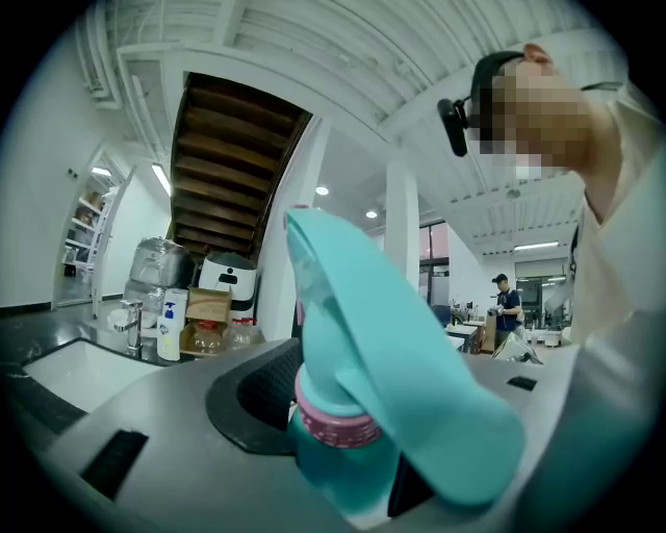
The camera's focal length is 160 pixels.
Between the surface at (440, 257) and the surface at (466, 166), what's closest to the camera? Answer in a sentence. For the surface at (440, 257) versus the surface at (466, 166), closer to the camera is the surface at (466, 166).
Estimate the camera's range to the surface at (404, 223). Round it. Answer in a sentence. Looking through the camera, the surface at (404, 223) is about 1.3 metres away.
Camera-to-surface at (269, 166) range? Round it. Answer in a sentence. The surface at (269, 166) has a depth from the camera of 1.5 metres.
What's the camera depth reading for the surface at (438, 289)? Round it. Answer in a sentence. The surface at (438, 289) appears at a camera distance of 5.4 metres.
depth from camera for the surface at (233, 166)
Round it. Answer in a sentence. The surface at (233, 166) sits 1.4 metres from the camera.
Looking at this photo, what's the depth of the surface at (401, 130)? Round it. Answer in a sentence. Looking through the camera, the surface at (401, 130) is about 1.2 metres away.
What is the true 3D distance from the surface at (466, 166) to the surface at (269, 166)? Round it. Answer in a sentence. The segment joining the surface at (466, 166) and the surface at (269, 166) has a length of 2.4 metres.
